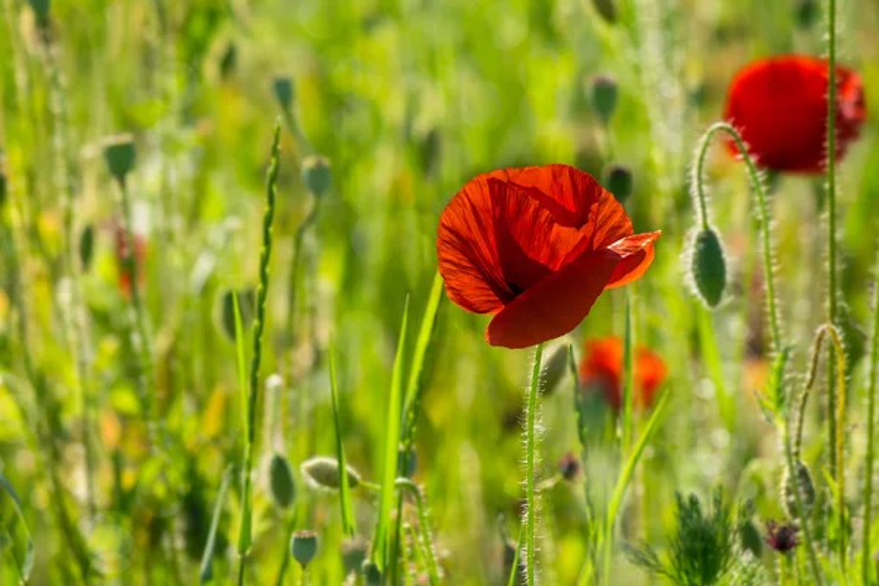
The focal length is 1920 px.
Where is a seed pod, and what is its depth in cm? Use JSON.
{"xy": [708, 267], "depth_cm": 56.2}
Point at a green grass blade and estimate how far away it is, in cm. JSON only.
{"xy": [390, 453], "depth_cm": 49.9}
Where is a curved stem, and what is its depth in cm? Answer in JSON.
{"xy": [761, 210], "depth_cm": 55.0}
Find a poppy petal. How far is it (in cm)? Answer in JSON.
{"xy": [472, 251], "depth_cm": 47.9}
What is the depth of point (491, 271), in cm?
48.4
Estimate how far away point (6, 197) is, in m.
0.706
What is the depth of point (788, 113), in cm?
72.1
